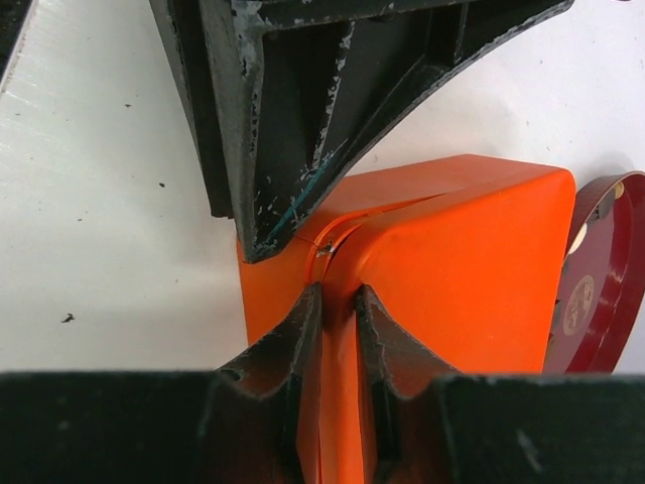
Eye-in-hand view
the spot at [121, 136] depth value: 15.4 centimeters.
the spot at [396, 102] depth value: 12.2 centimeters.
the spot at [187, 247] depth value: 17.8 centimeters.
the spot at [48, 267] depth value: 15.0 centimeters.
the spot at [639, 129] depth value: 45.5 centimeters.
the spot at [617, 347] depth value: 53.8 centimeters.
